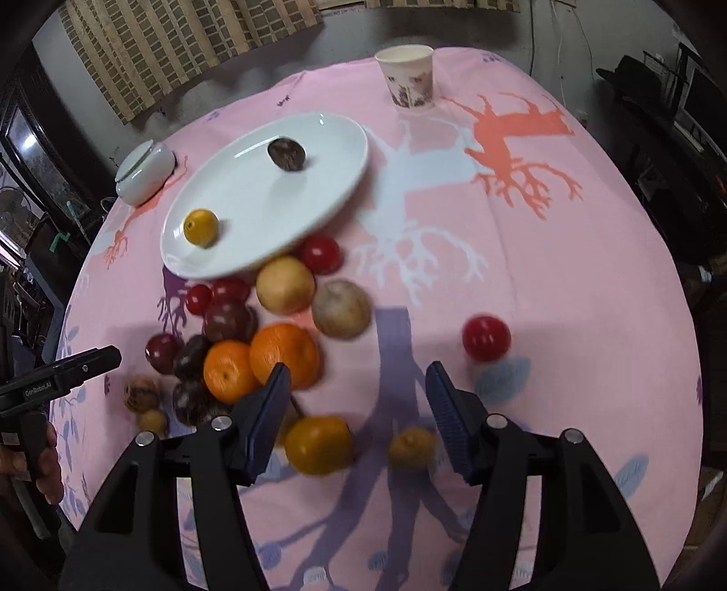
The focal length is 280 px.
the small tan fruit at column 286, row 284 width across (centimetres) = 4.5
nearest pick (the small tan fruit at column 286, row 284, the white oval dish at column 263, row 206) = small tan fruit
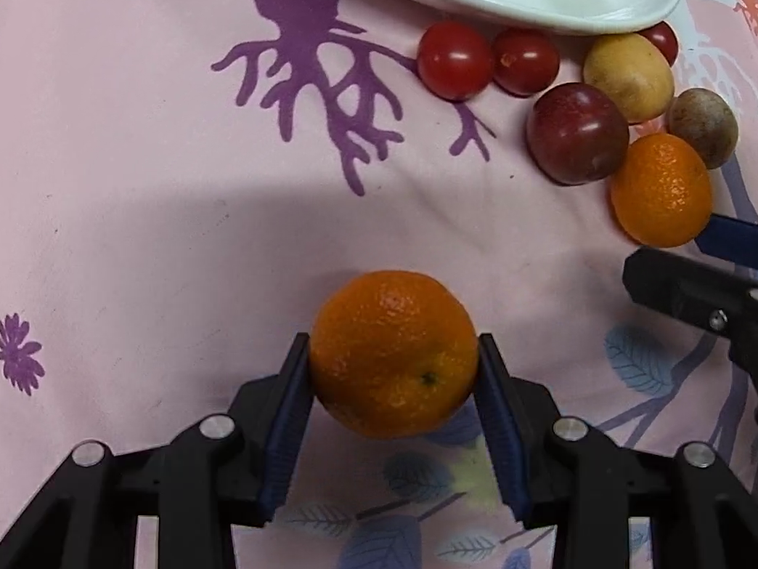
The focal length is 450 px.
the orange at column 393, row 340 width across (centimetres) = 4.1
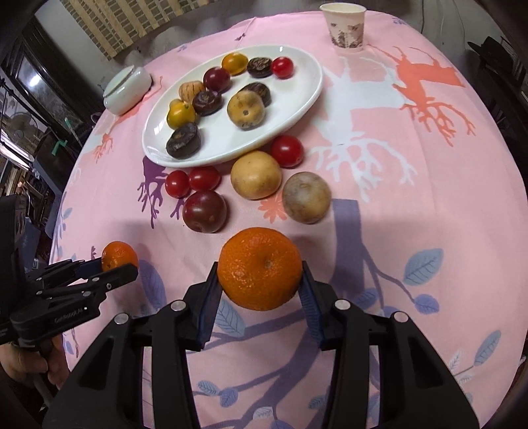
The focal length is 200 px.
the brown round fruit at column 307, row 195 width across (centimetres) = 3.8
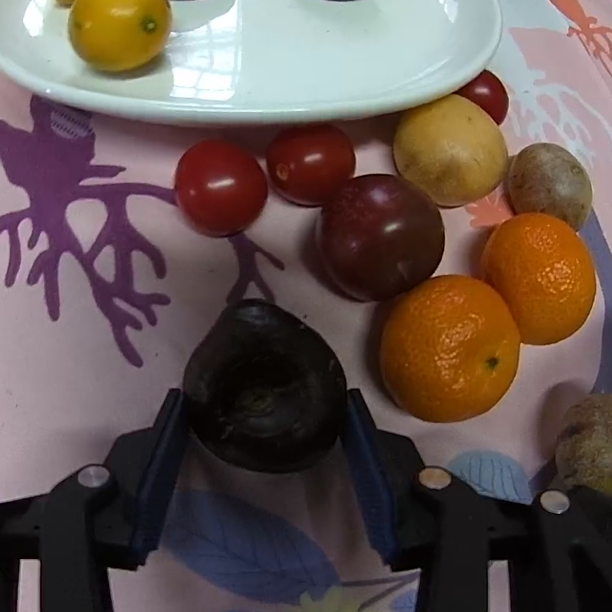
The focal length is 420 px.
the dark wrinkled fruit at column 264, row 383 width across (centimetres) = 4.6
